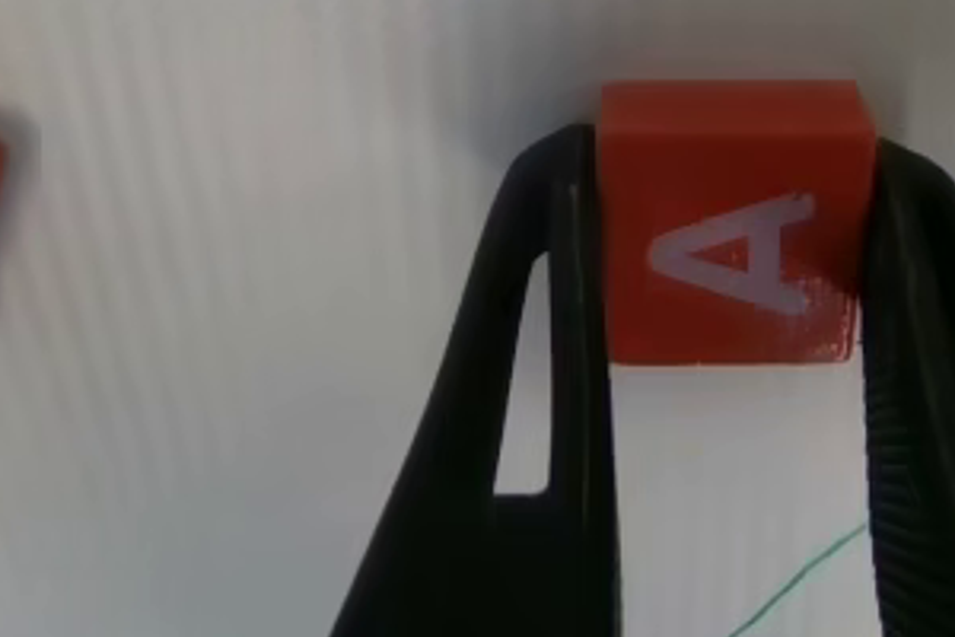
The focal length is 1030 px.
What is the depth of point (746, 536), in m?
0.151
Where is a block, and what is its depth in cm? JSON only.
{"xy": [730, 237], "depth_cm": 10.9}
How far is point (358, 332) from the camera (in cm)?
13.4
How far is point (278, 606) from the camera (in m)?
0.159
